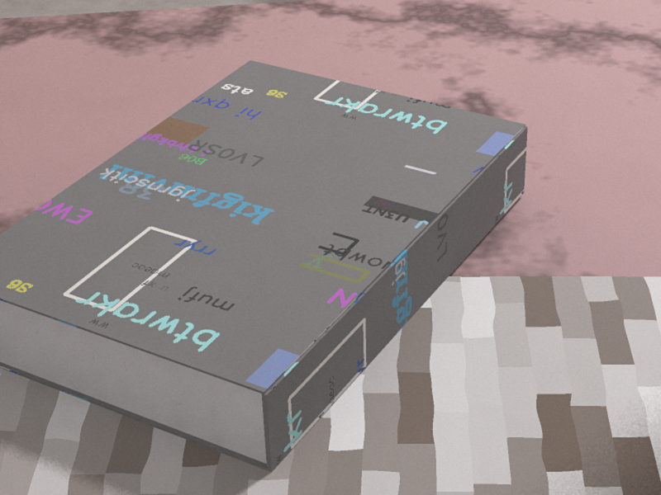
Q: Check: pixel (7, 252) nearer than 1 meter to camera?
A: Yes
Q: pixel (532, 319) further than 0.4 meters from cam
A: Yes
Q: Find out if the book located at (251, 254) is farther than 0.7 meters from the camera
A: No
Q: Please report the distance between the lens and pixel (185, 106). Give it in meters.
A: 0.651
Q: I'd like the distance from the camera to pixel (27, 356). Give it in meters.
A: 0.535
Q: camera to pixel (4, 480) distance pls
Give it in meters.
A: 0.489
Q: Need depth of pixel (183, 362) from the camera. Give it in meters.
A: 0.485
